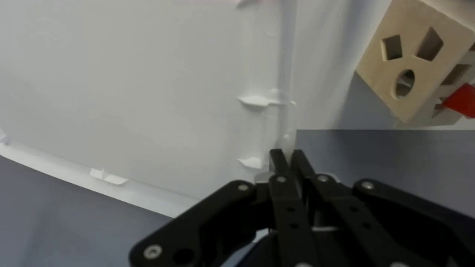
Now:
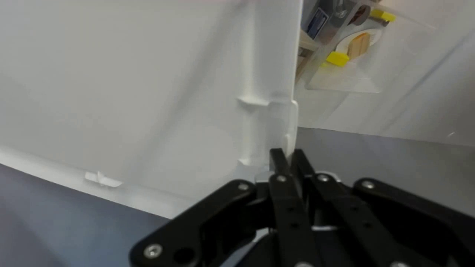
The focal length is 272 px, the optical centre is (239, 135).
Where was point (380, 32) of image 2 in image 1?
out of view
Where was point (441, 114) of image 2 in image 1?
out of view
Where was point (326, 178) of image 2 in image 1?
on the gripper
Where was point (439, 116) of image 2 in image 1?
out of view
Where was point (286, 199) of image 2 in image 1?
on the gripper
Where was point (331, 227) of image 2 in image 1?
on the gripper
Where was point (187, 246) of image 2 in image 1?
on the gripper
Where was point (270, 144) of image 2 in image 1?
moved
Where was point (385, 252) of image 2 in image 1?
on the gripper
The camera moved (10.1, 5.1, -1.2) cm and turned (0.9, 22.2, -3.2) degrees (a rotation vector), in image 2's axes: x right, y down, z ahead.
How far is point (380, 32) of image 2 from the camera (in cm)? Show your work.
In image 1: out of view, so can't triangulate
Depth by eye ≈ 72.8 cm
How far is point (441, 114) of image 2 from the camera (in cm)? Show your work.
In image 1: out of view, so can't triangulate
Depth by eye ≈ 146.9 cm
